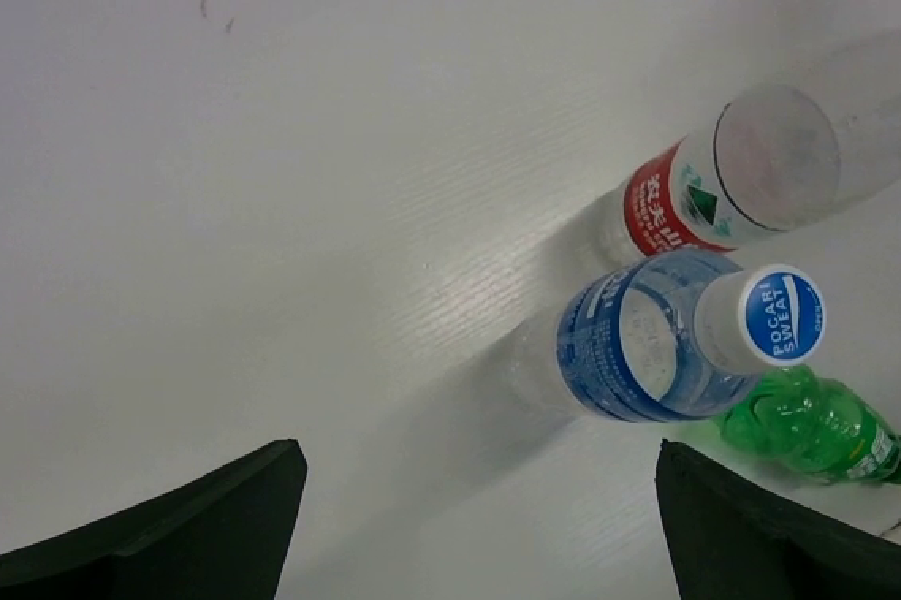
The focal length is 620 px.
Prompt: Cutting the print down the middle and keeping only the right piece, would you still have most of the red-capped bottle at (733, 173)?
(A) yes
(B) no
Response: (A) yes

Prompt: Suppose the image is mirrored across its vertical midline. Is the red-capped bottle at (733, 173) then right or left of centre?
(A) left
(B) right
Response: (A) left

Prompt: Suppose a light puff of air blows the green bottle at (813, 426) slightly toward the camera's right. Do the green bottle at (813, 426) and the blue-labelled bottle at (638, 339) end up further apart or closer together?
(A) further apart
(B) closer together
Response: (A) further apart

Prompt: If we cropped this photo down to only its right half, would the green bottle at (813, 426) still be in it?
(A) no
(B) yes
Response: (B) yes

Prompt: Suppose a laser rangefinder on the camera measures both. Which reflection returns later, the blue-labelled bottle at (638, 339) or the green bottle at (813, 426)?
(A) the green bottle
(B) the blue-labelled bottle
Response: (A) the green bottle

